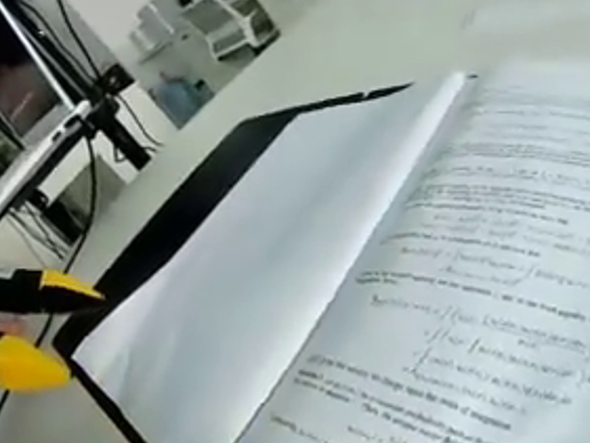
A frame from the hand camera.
Report the depth value at pixel x=414, y=431. Answer in cm.
Answer: 12.7
How far away does the printed page at x=561, y=292 sit from the point where this was shot? Answer in cm.
Answer: 13.4
Where along the depth axis is pixel x=504, y=271, counting from the camera? Answer in cm.
Answer: 15.4
